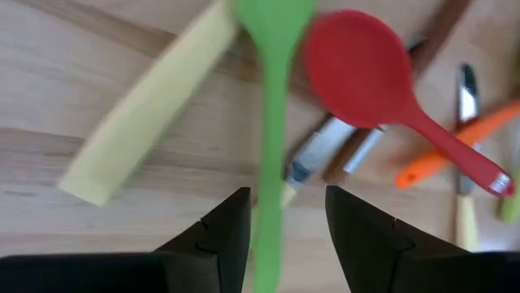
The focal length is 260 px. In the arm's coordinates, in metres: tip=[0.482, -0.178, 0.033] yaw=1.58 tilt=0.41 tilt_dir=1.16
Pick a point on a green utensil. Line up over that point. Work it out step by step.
Green utensil: pixel (272, 122)
Spot straight below the gripper: (272, 176)
Error right in the picture: about 0.000 m
Error up in the picture: about 0.026 m
Picture right, in the arm's axes = (cos(yaw), sin(yaw)) = (cos(1.58), sin(1.58)) = (-0.009, 1.000)
Picture up, in the arm's axes = (-sin(yaw), cos(yaw)) = (-1.000, -0.009)
Move = error right * picture right + error up * picture up = 0.000 * (-0.009, 1.000) + 0.026 * (-1.000, -0.009) = (-0.026, 0.000) m
New position = tip + move = (0.482, -0.178) + (-0.026, 0.000) = (0.456, -0.178) m
Distance to move = sqrt((-0.026)^2 + 0.000^2) = 0.026 m
Lined up before moving (within 0.02 m)? 0.026 >= 0.02, so no
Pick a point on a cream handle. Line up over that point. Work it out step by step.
Cream handle: pixel (147, 107)
Spot straight below the gripper: (272, 176)
Error right in the picture: about -0.047 m
Error up in the picture: about 0.036 m
Picture right, in the arm's axes = (cos(yaw), sin(yaw)) = (cos(1.58), sin(1.58)) = (-0.009, 1.000)
Picture up, in the arm's axes = (-sin(yaw), cos(yaw)) = (-1.000, -0.009)
Move = error right * picture right + error up * picture up = -0.047 * (-0.009, 1.000) + 0.036 * (-1.000, -0.009) = (-0.036, -0.047) m
New position = tip + move = (0.482, -0.178) + (-0.036, -0.047) = (0.446, -0.225) m
Distance to move = sqrt((-0.036)^2 + (-0.047)^2) = 0.059 m
Lined up before moving (within 0.02 m)? 0.059 >= 0.02, so no
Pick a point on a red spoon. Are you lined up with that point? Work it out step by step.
Red spoon: pixel (357, 68)
Spot straight below the gripper: (272, 176)
Error right in the picture: about 0.038 m
Error up in the picture: about 0.046 m
Picture right, in the arm's axes = (cos(yaw), sin(yaw)) = (cos(1.58), sin(1.58)) = (-0.009, 1.000)
Picture up, in the arm's axes = (-sin(yaw), cos(yaw)) = (-1.000, -0.009)
Move = error right * picture right + error up * picture up = 0.038 * (-0.009, 1.000) + 0.046 * (-1.000, -0.009) = (-0.046, 0.038) m
New position = tip + move = (0.482, -0.178) + (-0.046, 0.038) = (0.436, -0.140) m
Distance to move = sqrt((-0.046)^2 + 0.038^2) = 0.060 m
Lined up (within 0.02 m)? 0.060 >= 0.02, so no
